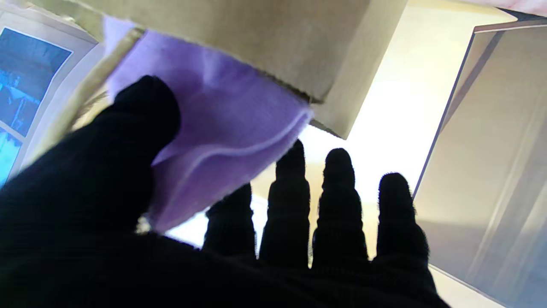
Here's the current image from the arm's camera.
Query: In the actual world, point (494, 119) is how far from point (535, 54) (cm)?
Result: 11.8
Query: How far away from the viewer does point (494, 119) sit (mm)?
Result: 394
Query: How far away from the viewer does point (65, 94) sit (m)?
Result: 0.509
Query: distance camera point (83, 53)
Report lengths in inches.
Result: 20.7
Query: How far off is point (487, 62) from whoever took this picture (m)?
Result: 0.404
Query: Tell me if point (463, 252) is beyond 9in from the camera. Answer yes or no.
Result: yes
